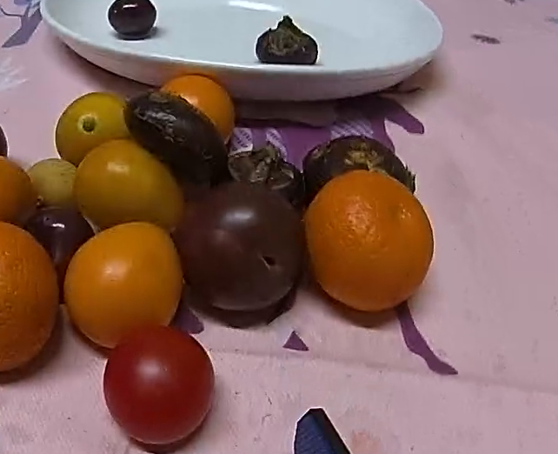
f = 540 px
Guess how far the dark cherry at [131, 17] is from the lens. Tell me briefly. Around 302 millimeters.
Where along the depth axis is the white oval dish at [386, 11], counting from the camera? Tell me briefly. Approximately 369 millimeters.
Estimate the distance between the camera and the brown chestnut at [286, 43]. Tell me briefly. 287 millimeters.
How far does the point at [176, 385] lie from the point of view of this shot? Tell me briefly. Its depth is about 126 millimeters.
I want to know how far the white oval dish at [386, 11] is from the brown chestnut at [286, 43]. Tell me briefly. About 126 millimeters.
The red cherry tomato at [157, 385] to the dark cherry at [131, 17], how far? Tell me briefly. Roughly 250 millimeters in a straight line.
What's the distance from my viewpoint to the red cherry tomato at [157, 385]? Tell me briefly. The depth is 126 millimeters.
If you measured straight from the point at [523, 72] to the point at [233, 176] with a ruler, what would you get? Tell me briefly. Just about 271 millimeters.
